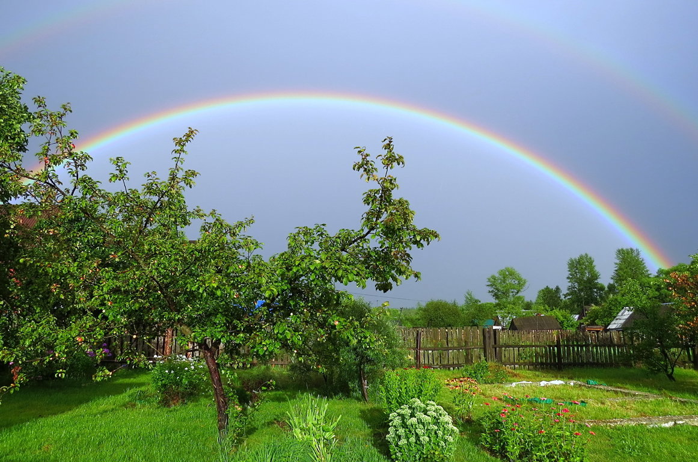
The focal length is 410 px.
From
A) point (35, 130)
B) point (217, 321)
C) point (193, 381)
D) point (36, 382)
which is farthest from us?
point (36, 382)

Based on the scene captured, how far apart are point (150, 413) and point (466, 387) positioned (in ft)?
20.0

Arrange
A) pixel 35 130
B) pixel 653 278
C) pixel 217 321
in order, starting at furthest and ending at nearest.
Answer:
pixel 653 278, pixel 35 130, pixel 217 321

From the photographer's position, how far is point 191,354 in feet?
40.6

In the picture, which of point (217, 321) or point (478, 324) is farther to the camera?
point (478, 324)

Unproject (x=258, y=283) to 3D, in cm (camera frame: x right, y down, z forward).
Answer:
(-110, 64, 497)

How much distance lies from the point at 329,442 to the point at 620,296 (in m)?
50.2

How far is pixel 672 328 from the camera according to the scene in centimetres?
1267

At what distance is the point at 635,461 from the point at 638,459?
4.9 inches

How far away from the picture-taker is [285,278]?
493cm

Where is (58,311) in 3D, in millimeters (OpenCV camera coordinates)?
(-7121, 1968, 10102)

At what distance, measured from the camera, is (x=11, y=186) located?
5402mm

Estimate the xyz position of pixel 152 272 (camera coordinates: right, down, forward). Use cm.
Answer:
(-227, 48, 475)

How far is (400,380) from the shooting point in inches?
270

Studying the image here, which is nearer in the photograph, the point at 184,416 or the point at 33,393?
the point at 184,416

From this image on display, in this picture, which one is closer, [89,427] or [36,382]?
[89,427]

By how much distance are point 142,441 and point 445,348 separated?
12.9 meters

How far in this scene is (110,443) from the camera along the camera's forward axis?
599 centimetres

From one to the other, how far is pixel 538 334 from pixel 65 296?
16.6 metres

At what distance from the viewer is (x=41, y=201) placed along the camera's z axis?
547 cm

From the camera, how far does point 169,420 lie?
728 cm

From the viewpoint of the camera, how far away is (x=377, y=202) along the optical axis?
4.98 m

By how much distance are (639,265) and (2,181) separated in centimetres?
8543
